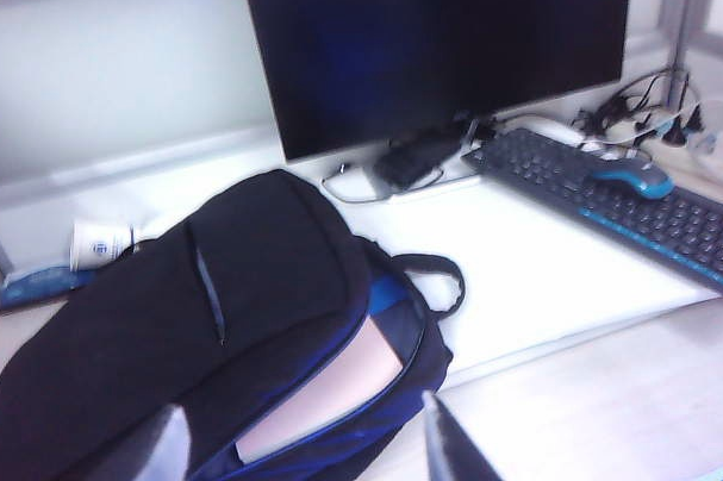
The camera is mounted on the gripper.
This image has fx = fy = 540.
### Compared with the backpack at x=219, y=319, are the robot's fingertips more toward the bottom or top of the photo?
The robot's fingertips are nearer the bottom of the photo than the backpack at x=219, y=319.

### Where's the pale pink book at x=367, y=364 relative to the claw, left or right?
For the pale pink book at x=367, y=364, it's right.

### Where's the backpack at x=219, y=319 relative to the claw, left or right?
For the backpack at x=219, y=319, it's left.

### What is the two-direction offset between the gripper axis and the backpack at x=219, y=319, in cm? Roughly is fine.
To line the gripper up with the backpack at x=219, y=319 in its own frame, it should move 11 centimeters to the left and 25 centimeters down.

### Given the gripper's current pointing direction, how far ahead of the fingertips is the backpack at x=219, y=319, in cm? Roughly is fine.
Close to 30 centimeters.

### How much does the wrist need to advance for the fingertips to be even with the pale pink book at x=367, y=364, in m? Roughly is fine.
Looks like 0.30 meters.

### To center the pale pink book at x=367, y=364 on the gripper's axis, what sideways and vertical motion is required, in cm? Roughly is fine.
The gripper should go 2 centimeters to the right and 31 centimeters down.

